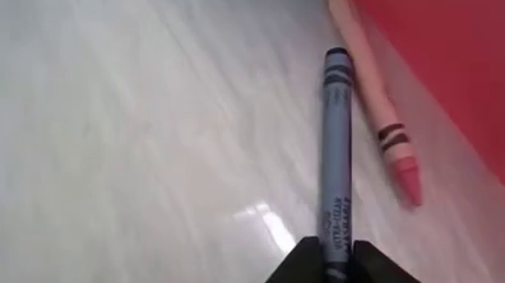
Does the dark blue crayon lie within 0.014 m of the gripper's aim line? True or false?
False.
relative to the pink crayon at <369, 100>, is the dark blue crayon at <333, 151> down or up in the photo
Down.
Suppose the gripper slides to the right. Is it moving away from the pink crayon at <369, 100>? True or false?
False.
